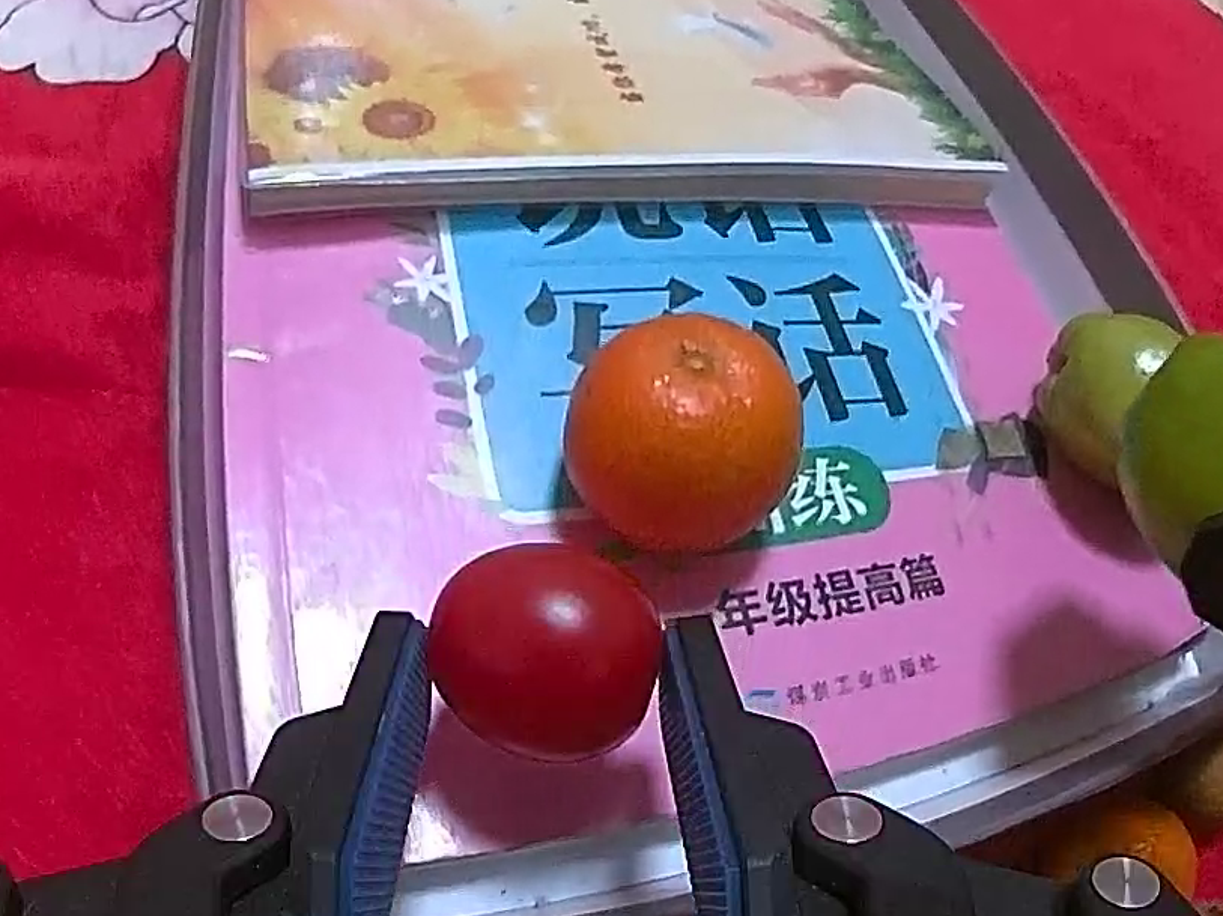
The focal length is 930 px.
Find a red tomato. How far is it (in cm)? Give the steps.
Position in the image: (542, 638)
Opposite edges: (517, 752), (568, 547)
Apparent size = √((568 - 517)² + (752 - 547)²) = 211 px
Actual size ≈ 2.7 cm
Depth = focal length · actual size / apparent size = 930 · 2.7 / 211 = 11.9 cm
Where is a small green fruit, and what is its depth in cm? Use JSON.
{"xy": [1101, 354], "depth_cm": 18.1}
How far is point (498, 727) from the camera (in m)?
0.112
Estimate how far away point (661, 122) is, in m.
0.216
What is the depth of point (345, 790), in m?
0.083
